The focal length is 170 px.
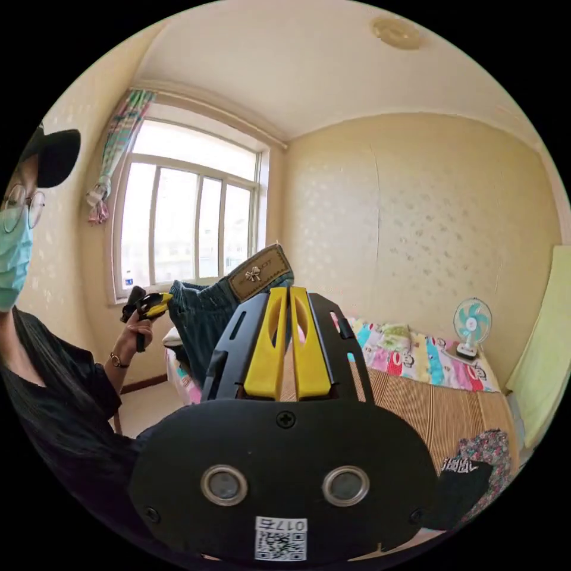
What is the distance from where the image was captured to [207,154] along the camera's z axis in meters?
1.40

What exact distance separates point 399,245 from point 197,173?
86.81 inches

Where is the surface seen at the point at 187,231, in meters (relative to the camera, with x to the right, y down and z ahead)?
(-1.010, -0.618, 1.485)

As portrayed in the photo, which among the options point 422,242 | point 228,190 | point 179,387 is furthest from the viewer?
point 228,190

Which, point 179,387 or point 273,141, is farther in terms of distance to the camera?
point 273,141

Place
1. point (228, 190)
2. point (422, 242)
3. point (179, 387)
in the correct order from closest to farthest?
point (179, 387) → point (422, 242) → point (228, 190)

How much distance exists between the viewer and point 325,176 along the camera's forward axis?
1.71 metres

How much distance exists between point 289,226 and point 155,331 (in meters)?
2.00

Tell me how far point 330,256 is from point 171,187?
1.87 m

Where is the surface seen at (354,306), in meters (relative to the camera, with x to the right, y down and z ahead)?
(0.761, 0.163, 1.737)

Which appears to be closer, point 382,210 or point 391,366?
point 391,366

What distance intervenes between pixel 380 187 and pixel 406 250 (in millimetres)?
711

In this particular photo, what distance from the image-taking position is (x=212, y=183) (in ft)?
5.11

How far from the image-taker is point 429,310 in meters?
1.24

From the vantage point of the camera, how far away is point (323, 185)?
1.75 meters

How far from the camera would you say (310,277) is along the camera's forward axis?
204.8 centimetres

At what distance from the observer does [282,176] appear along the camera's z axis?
2.05 m

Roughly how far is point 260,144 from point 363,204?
1552 mm

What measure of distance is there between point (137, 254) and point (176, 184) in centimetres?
80.2

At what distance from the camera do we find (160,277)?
1.35 metres

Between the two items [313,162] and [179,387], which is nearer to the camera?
[179,387]

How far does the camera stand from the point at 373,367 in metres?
0.95

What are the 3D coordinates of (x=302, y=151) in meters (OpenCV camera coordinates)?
(0.231, -1.900, 1.811)
